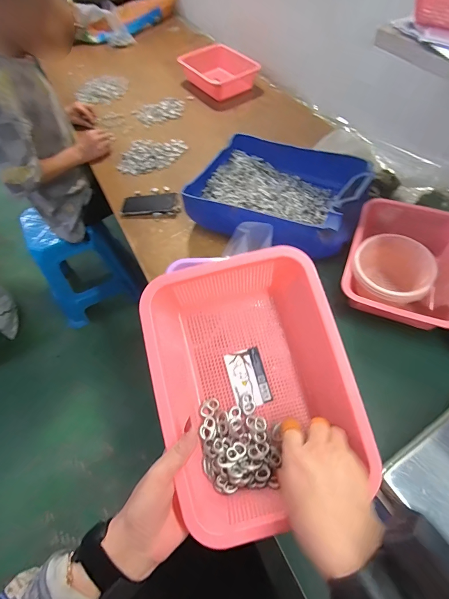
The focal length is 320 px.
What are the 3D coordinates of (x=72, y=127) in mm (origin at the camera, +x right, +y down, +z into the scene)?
(-538, -607, 1135)

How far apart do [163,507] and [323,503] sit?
0.139 m

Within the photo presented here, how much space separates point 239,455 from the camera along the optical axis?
0.363 metres

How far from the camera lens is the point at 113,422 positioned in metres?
1.434

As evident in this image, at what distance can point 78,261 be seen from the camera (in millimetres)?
1733

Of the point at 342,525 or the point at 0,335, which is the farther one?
the point at 0,335

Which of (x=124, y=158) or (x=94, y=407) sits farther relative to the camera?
(x=94, y=407)

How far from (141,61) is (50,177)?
958mm

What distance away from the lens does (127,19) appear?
1496mm

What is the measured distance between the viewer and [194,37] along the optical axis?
63.82 inches

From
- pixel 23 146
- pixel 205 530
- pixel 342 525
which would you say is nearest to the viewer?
pixel 342 525

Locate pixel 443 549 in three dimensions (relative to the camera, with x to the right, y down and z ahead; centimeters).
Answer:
(13.4, 15.3, 19.7)

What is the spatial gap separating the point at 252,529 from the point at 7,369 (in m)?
1.616

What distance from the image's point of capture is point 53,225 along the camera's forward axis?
1199mm

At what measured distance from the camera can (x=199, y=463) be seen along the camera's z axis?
35.2 cm

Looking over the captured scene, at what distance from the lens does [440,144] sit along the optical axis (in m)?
0.816

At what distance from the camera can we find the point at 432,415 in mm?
546

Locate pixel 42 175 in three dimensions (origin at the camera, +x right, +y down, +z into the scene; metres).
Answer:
(-0.550, -0.376, 0.974)

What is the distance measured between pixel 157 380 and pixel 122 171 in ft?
2.894

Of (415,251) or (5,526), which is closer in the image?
(415,251)

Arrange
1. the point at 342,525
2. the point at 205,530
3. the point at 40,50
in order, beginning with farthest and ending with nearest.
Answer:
the point at 40,50
the point at 205,530
the point at 342,525

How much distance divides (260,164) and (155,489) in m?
0.887

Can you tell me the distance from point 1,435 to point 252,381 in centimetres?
159.1
